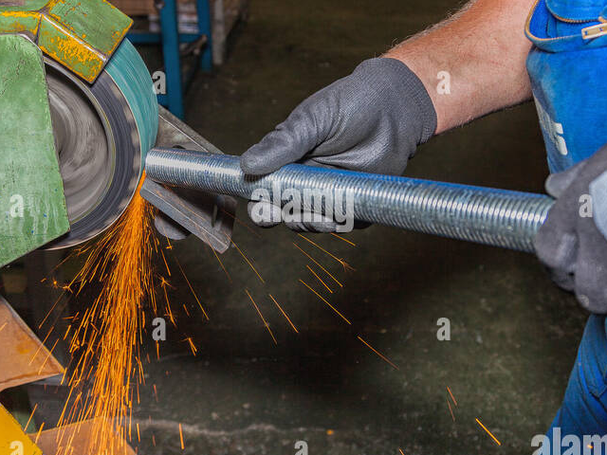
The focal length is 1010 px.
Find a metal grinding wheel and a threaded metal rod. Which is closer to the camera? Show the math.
Metal grinding wheel: pixel (93, 149), depth ≈ 66.0 cm
Threaded metal rod: pixel (367, 196), depth ≈ 59.5 cm
Comparison: 59.5 < 66.0
Answer: threaded metal rod
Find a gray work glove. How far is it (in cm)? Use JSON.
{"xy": [347, 131], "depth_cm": 68.0}
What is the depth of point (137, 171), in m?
0.66
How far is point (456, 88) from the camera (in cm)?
72.1
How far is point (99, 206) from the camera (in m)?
0.66
